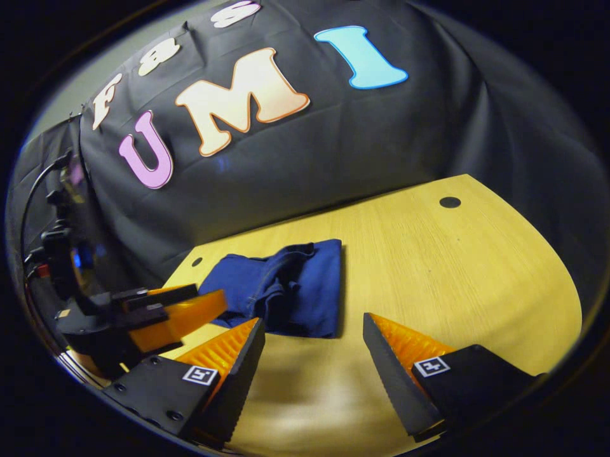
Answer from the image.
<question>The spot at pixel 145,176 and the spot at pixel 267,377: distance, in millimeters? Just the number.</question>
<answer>839</answer>
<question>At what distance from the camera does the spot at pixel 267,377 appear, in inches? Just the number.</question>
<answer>9.1</answer>
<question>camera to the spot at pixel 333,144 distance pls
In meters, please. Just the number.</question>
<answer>0.489</answer>
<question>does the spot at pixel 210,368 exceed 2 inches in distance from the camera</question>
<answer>Yes.</answer>
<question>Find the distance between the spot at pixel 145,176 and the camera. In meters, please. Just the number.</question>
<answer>0.592</answer>
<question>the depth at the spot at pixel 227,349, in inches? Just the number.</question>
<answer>3.7</answer>
